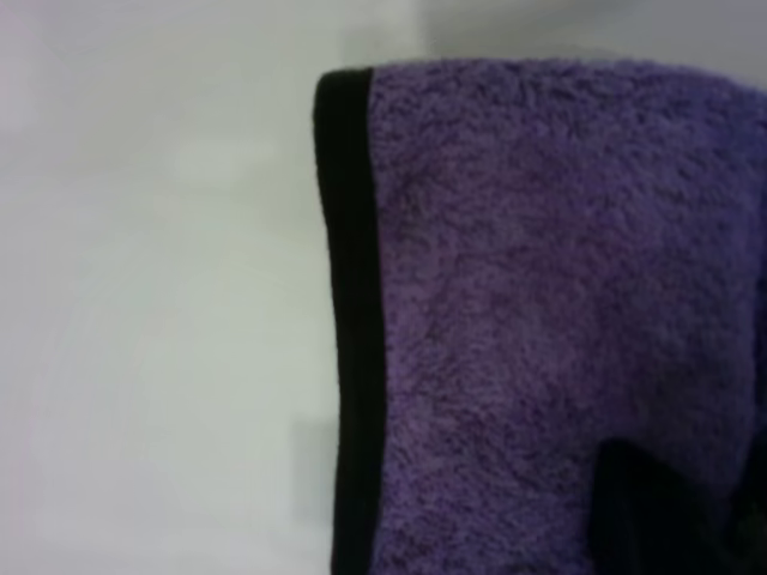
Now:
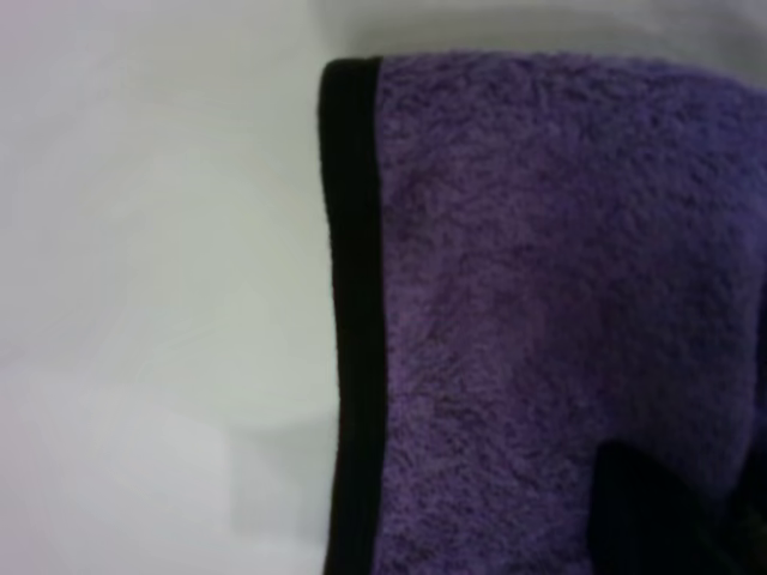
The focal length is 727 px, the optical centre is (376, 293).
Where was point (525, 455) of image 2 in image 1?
moved
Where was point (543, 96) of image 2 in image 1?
moved
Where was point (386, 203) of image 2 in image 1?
moved
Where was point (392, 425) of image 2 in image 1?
moved
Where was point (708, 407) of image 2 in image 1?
moved
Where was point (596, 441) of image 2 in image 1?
moved
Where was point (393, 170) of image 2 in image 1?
moved
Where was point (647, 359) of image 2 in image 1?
moved
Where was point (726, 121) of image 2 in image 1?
moved
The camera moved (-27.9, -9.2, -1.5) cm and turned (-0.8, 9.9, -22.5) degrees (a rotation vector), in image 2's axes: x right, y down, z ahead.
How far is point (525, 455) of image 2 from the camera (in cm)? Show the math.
In image 1: it moved, so can't triangulate
Depth by eye ≈ 12.0 cm
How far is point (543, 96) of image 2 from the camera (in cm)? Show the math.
In image 1: it moved, so can't triangulate
Depth by eye ≈ 10.8 cm
